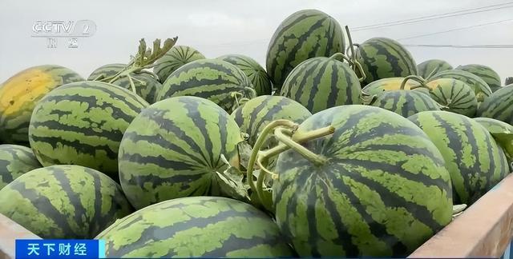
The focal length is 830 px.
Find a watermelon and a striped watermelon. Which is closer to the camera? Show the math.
Watermelon: pixel (362, 186), depth ≈ 100.6 cm
Striped watermelon: pixel (177, 150), depth ≈ 129.9 cm
Depths: 100.6 < 129.9
Closer to the camera: watermelon
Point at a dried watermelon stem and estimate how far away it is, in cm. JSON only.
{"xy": [285, 145], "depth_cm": 104.3}
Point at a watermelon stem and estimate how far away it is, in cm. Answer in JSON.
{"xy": [260, 145], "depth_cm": 107.4}
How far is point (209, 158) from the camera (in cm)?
129.9
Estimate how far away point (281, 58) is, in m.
2.185
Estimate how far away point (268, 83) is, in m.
2.236
